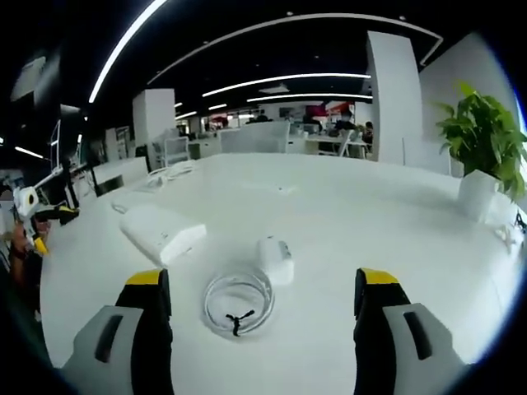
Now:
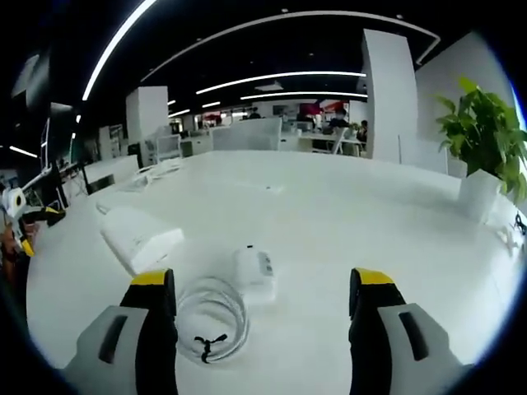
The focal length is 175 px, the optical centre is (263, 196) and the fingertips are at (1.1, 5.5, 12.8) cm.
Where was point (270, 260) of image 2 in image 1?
[289, 248]
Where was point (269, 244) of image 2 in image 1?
[285, 237]
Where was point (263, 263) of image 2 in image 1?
[284, 250]
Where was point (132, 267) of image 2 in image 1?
[160, 260]
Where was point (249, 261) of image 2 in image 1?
[271, 248]
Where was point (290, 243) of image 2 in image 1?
[303, 236]
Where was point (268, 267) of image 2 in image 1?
[288, 253]
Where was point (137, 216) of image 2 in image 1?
[160, 214]
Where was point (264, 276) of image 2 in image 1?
[286, 260]
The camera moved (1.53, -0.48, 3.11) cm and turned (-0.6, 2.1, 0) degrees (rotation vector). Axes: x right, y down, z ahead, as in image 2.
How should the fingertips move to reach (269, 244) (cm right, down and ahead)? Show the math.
Same point in image 1: (285, 237)
Lens distortion: small
Without the rotation = (285, 237) rotated by (0.6, -2.1, 0) degrees = (278, 235)
Disparity in x = 278 - 269 = 9 px, too small to triangulate
Depth by eye ≈ 22.0 cm
Right of the camera ≈ 0.8 cm
Down from the camera ≈ 6.2 cm
From the fingertips = (right, down, depth) - fingertips = (0.8, 6.2, 22.0) - (1.1, 5.5, 12.8) = (-0.3, 0.7, 9.2) cm
Between the fingers? no
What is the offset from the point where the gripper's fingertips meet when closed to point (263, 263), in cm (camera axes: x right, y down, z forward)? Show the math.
Same point in image 1: (284, 250)
Lens distortion: too large to triangulate
Depth by eye ≈ 14.7 cm
Right of the camera ≈ 0.1 cm
Down from the camera ≈ 6.0 cm
From the fingertips = (right, down, depth) - fingertips = (0.1, 6.0, 14.7) - (1.1, 5.5, 12.8) = (-1.0, 0.5, 1.9) cm
Between the fingers? no
